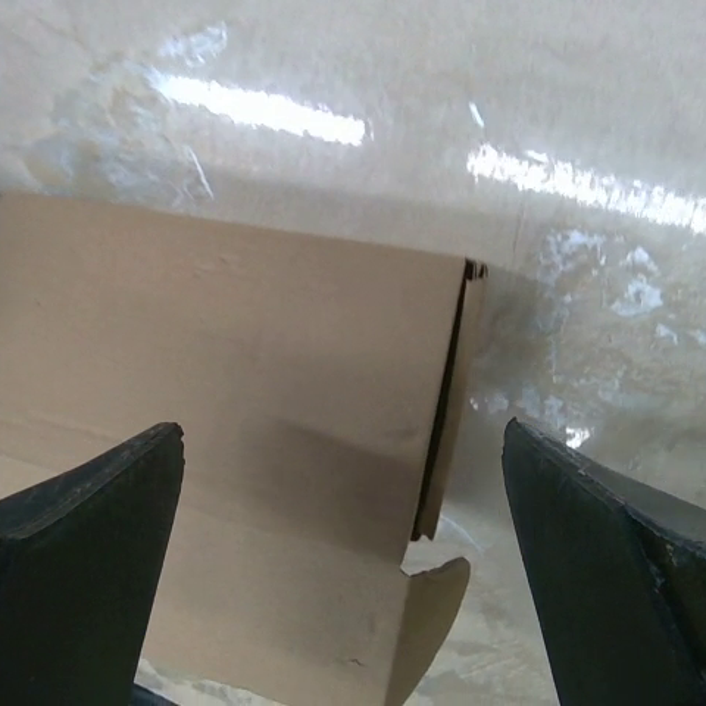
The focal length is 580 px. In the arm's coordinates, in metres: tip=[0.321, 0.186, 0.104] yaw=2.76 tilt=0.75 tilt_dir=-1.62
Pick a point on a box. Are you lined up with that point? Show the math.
Box: at (306, 359)
Where the gripper would land if lowered vertically: (363, 410)
Gap right in the image: about -0.020 m
Gap up in the image: about 0.014 m
Image right, in the arm's axes = (cos(yaw), sin(yaw)) = (cos(2.76), sin(2.76)) = (-0.928, 0.372)
Image up, in the arm's axes = (-sin(yaw), cos(yaw)) = (-0.372, -0.928)
Move = gap right * image right + gap up * image up = -0.020 * (-0.928, 0.372) + 0.014 * (-0.372, -0.928) = (0.013, -0.020) m
Target = tip + move = (0.321, 0.186) + (0.013, -0.020) = (0.334, 0.166) m
Length of the move = sqrt(0.013^2 + (-0.020)^2) = 0.024 m
Lined up (within 0.02 m)? 0.024 >= 0.02, so no
